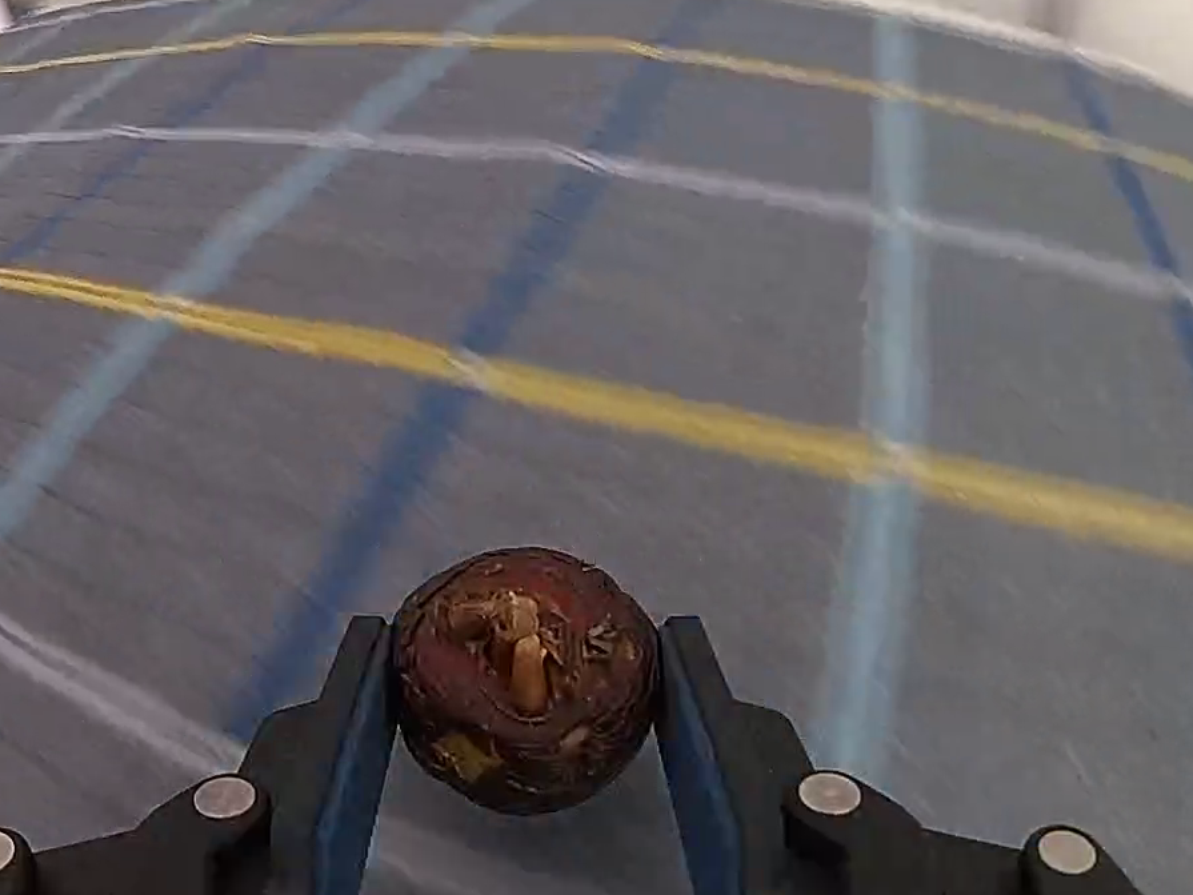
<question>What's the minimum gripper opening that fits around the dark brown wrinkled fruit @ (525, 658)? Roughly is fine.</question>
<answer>around 3 cm</answer>
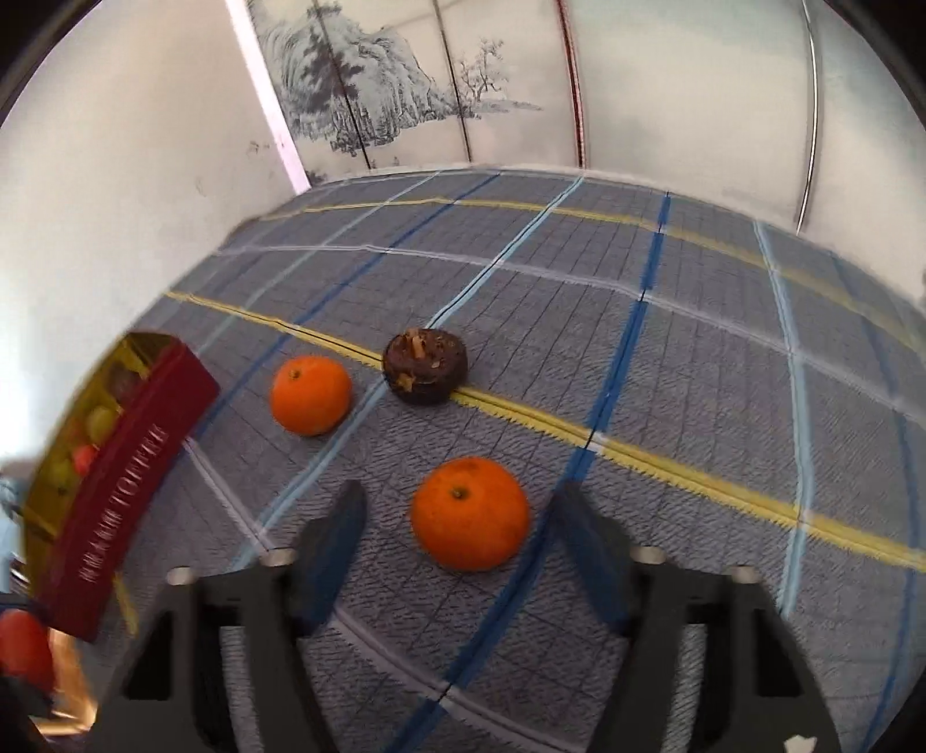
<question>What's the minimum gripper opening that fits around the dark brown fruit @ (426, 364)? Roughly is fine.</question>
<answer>around 4 cm</answer>
